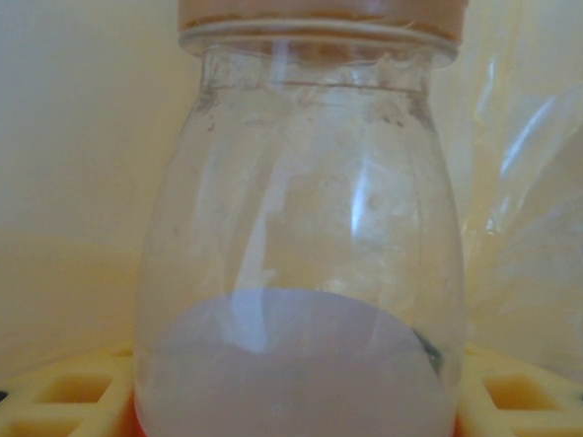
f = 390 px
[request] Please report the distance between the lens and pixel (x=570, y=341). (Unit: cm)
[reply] Maybe 23.9 cm.
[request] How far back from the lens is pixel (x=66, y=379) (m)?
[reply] 0.066 m, roughly.
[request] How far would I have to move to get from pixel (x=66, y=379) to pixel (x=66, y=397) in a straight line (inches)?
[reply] Best guess: 0.1 in.
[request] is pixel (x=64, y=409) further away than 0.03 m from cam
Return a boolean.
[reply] true
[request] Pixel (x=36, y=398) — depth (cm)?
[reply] Maybe 6.1 cm.
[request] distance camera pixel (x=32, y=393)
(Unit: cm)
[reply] It's roughly 6.2 cm from the lens.
